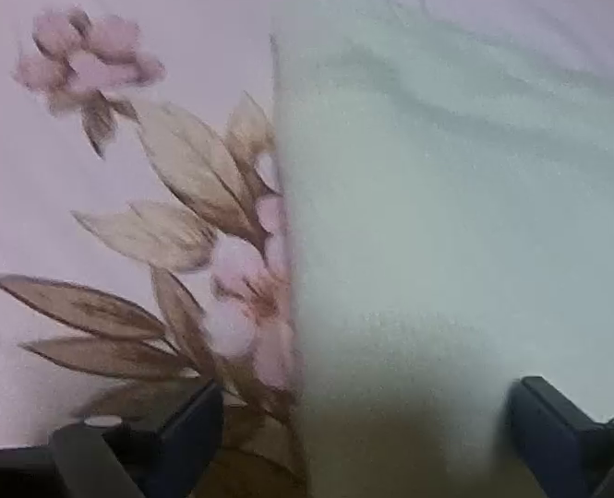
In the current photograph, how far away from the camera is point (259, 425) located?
0.564 ft

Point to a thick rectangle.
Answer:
(508, 195)

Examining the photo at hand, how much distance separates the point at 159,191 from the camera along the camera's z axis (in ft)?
0.656

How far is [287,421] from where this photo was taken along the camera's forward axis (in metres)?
0.174

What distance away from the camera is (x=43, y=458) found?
0.316ft

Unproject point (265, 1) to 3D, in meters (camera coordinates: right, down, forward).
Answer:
(-0.018, -0.100, 0.265)

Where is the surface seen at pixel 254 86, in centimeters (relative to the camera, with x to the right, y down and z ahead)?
(-1.9, -5.7, 23.5)

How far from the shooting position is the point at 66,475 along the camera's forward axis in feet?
0.286

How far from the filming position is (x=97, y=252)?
183mm

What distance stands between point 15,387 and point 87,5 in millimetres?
147

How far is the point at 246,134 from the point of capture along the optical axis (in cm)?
22.1

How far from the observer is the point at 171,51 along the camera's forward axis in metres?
0.233

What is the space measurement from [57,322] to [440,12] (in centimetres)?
22.2
